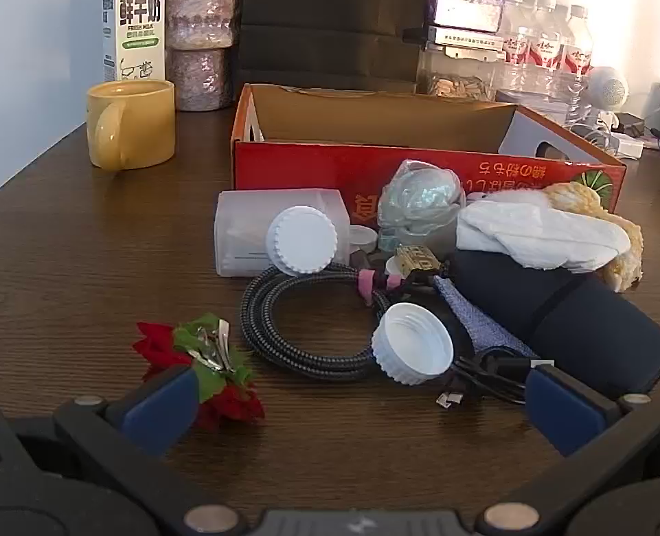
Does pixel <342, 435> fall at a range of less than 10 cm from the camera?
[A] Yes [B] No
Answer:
[B] No
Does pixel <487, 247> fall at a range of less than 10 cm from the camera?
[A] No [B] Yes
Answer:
[A] No
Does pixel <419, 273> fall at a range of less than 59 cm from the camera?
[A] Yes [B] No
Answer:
[A] Yes
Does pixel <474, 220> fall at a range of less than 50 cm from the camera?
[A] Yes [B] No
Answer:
[A] Yes
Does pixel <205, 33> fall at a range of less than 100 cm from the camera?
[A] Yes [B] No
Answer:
[A] Yes
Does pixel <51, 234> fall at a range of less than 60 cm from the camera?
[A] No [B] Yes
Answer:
[B] Yes
